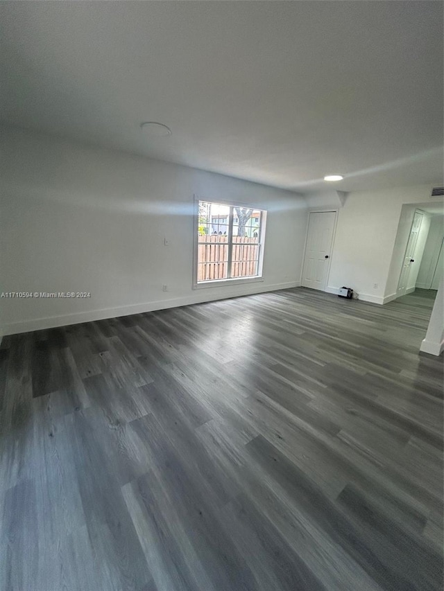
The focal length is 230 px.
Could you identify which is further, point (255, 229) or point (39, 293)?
point (255, 229)

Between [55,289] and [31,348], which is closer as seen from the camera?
[31,348]

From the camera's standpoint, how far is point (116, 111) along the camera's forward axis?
2143mm

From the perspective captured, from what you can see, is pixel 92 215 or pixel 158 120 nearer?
pixel 158 120

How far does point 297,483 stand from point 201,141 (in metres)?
3.30

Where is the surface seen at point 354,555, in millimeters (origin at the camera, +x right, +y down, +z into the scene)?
(578, 1132, 992)

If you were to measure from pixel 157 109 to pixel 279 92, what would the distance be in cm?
108

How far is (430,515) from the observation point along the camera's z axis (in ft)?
3.83

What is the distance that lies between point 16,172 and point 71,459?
10.2ft

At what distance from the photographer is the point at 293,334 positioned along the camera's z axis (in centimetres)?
329

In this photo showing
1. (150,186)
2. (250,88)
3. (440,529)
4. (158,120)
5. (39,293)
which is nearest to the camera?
(440,529)

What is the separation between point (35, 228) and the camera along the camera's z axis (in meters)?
2.83

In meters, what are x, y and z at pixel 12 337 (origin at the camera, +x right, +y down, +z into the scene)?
(-2.57, 0.52, 2.79)

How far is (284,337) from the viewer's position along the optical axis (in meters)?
3.17

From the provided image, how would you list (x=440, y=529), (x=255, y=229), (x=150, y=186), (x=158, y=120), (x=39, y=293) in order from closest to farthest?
(x=440, y=529)
(x=158, y=120)
(x=39, y=293)
(x=150, y=186)
(x=255, y=229)

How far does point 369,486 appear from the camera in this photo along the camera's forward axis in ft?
4.21

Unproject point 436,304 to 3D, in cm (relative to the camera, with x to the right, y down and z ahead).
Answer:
(258, 11, 275)

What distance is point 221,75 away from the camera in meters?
1.60

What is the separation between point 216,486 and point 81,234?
10.8ft

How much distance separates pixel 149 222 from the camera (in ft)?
12.0

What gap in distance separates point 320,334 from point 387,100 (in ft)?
8.53

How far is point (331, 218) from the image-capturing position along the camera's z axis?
5719 mm

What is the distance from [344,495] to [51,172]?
13.6ft
